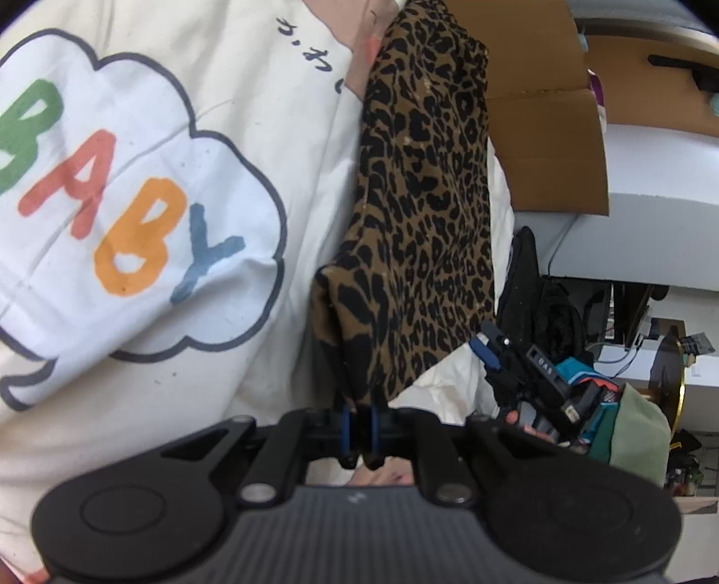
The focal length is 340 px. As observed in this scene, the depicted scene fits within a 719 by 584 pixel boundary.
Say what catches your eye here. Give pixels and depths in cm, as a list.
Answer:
- leopard garment [422,215]: 25.4 cm

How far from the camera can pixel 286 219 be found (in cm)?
15.1

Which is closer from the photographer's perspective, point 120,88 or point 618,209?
point 120,88

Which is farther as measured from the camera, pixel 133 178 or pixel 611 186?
pixel 611 186

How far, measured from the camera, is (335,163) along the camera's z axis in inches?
7.32

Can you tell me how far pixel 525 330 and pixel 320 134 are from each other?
0.551 meters

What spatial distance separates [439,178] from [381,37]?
0.449ft

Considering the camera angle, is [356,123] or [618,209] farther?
[618,209]

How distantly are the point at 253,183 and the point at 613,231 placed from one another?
69.4 cm

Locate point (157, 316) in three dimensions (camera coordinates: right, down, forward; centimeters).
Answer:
(-7.1, -0.2, 10.6)

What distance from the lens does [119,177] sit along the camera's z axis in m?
0.089

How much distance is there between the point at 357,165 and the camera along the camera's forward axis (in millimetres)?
195

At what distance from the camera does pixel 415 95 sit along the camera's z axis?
0.217m

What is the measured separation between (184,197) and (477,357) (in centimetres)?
38.7

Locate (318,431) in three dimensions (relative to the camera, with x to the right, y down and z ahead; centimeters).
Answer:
(-1.1, 3.4, 9.8)

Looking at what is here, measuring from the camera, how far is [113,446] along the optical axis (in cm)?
9.2

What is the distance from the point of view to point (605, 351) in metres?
0.891

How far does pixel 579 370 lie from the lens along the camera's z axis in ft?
1.852
